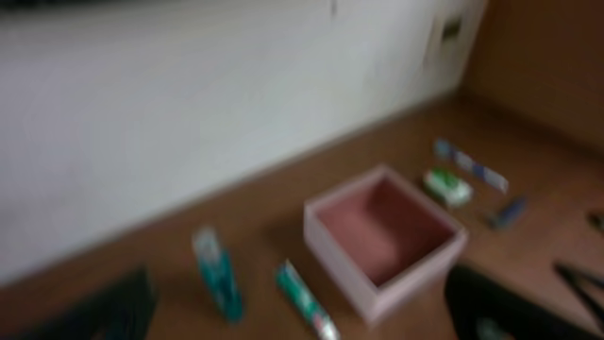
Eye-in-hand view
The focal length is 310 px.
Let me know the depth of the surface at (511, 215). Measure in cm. 62.9
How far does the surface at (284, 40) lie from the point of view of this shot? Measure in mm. 582
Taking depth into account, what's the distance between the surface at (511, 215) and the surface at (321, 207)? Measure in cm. 40.6
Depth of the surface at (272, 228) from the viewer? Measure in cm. 61.8
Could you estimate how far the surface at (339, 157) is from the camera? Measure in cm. 77.9
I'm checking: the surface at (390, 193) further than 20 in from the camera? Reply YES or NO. YES
